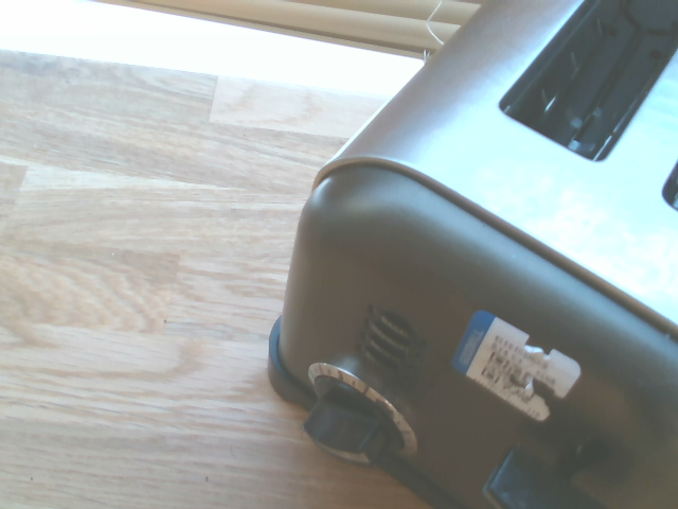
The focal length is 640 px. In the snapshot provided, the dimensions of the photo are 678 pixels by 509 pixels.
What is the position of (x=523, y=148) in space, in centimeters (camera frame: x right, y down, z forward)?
(5.7, -3.1, 20.0)

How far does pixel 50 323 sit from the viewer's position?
1.150 feet

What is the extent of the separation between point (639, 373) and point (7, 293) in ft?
1.052

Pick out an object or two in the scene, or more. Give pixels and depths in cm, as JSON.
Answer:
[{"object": "brushed-steel two-slot toaster", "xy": [456, 276], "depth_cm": 18.6}]

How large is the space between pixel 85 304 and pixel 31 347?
1.35 inches

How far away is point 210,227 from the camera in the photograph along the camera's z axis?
390mm

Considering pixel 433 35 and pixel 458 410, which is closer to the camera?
pixel 458 410

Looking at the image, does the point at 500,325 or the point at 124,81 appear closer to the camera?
the point at 500,325

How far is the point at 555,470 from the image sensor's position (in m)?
0.208

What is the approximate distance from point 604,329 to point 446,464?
4.71 inches

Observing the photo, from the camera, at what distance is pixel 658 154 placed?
0.204 m

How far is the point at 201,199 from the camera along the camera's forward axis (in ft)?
1.310

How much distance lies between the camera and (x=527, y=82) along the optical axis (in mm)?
221

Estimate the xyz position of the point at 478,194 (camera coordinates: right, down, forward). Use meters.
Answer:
(0.041, -0.016, 0.190)

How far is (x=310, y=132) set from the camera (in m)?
0.435

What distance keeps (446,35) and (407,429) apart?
337 mm

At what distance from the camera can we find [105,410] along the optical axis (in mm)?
331

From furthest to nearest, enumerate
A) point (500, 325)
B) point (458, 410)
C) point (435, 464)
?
point (435, 464) > point (458, 410) > point (500, 325)
